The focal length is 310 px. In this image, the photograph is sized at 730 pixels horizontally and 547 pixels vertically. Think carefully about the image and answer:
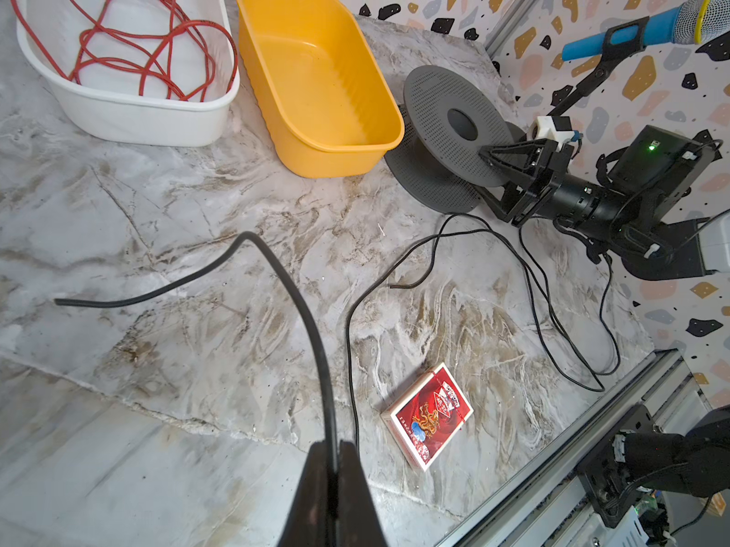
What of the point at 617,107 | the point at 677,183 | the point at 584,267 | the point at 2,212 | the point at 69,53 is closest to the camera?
the point at 2,212

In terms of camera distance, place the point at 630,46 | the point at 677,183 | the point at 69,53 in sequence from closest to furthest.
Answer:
1. the point at 69,53
2. the point at 677,183
3. the point at 630,46

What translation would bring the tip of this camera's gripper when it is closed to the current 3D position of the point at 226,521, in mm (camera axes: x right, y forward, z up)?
(-97, 127, -122)

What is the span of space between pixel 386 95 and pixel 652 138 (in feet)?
0.978

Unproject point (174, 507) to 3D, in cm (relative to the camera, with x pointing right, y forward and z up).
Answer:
(-14.0, 20.7, -16.1)

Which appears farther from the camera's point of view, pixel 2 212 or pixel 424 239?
pixel 424 239

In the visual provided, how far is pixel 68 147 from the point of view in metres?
0.262

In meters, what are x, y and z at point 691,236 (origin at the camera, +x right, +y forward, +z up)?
(0.332, 0.351, 0.034)

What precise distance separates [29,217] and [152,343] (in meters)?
0.139

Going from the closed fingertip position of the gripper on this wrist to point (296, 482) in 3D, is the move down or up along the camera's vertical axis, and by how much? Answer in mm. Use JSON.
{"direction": "down", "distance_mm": 111}

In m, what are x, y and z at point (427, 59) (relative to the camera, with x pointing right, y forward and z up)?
(0.115, 0.623, 0.381)

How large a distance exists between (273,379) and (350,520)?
0.227 metres

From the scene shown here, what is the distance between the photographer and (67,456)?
7.46 inches

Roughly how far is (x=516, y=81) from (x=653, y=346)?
59.8 centimetres

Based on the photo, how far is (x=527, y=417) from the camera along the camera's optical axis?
400mm

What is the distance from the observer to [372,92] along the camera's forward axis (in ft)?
1.398

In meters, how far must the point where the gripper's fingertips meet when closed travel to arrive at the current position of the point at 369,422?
0.226

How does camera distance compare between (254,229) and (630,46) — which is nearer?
(254,229)

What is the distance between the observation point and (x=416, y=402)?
1.019ft

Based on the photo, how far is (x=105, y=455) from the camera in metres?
0.199

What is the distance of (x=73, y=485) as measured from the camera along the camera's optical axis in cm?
18.6

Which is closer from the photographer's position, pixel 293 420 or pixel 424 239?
pixel 293 420

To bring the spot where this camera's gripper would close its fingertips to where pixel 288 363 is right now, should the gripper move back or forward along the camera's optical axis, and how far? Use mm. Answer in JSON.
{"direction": "forward", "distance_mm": 193}

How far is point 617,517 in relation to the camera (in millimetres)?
395

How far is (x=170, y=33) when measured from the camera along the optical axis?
1.136 feet

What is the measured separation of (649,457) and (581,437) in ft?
0.213

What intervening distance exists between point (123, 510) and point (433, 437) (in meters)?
0.261
